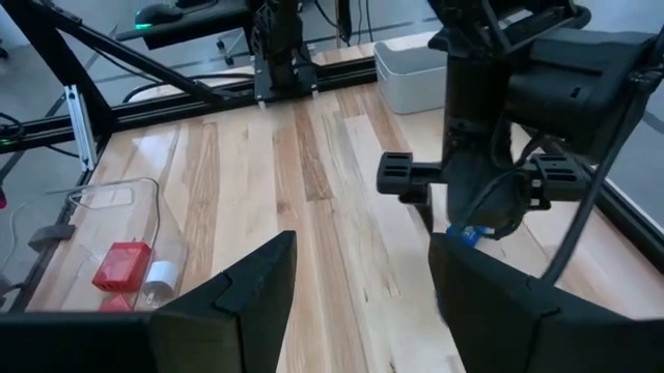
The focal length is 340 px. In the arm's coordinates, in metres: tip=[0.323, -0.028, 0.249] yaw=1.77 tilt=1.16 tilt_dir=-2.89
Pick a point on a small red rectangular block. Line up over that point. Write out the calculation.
Small red rectangular block: pixel (118, 276)
Spot straight below the gripper: below the image
Error right in the image ≈ -0.289 m
Error up in the image ≈ 0.143 m
Image right, in the arm's axes = (cos(yaw), sin(yaw)) = (cos(1.77), sin(1.77)) = (-0.198, 0.980)
Image up, in the arm's axes = (-sin(yaw), cos(yaw)) = (-0.980, -0.198)
Move = error right · image right + error up · image up = -0.289 · (-0.198, 0.980) + 0.143 · (-0.980, -0.198) = (-0.083, -0.312) m
Goal = tip + move = (0.323, -0.028) + (-0.083, -0.312) = (0.240, -0.340) m
Length of the move = √((-0.083)² + (-0.312)²) = 0.323 m
Already lined up (within 0.02 m)? 0.323 ≥ 0.02, so no
